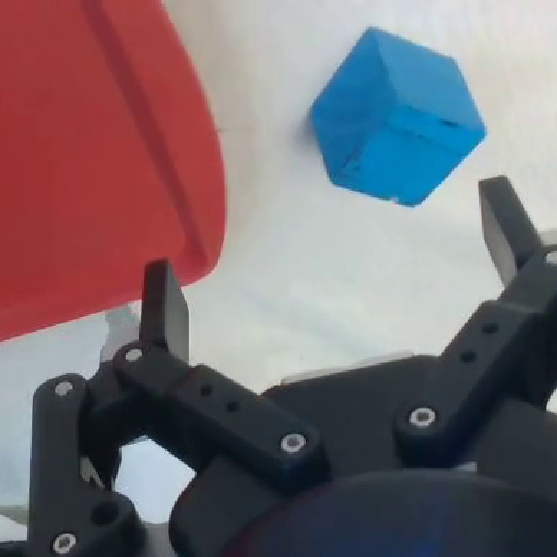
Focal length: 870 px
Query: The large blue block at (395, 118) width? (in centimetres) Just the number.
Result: 6.7
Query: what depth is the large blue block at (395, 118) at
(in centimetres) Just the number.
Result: 35.7
